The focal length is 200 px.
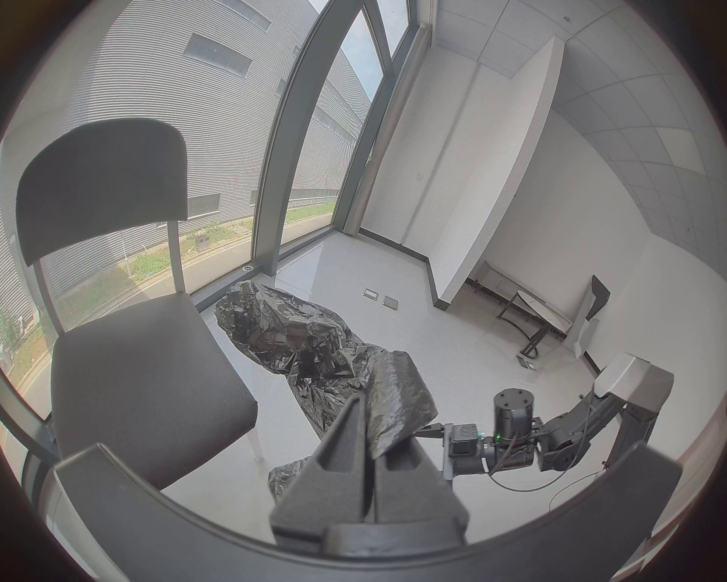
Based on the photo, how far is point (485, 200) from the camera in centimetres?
144.9

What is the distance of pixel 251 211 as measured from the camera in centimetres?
100.7

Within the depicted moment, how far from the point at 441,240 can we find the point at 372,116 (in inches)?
69.50

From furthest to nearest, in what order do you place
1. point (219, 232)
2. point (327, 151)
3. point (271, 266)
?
point (327, 151), point (271, 266), point (219, 232)

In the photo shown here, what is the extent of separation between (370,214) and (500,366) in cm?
235.9

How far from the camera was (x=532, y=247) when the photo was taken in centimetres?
216.2

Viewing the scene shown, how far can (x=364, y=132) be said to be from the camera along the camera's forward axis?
1.884m

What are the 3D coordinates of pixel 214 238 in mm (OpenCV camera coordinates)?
(-750, -269, 823)

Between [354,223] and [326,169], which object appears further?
[354,223]

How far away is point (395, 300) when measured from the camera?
157.9 cm

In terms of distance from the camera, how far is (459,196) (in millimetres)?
2283

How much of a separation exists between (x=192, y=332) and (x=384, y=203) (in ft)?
8.705

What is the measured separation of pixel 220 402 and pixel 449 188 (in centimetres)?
288.4

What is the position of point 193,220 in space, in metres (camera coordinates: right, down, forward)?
(-0.735, -0.310, 0.652)

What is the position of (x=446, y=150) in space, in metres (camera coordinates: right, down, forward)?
(1.058, -1.802, 2.046)

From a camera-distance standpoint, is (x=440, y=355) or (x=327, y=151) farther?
(x=327, y=151)

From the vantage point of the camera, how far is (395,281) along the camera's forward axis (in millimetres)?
1897

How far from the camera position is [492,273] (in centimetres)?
239.4

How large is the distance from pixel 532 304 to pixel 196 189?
2.761 metres

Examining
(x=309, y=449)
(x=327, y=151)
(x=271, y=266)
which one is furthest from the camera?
(x=327, y=151)

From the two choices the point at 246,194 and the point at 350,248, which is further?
the point at 350,248

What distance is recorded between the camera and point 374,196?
249.9cm

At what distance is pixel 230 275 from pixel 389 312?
1.086 metres
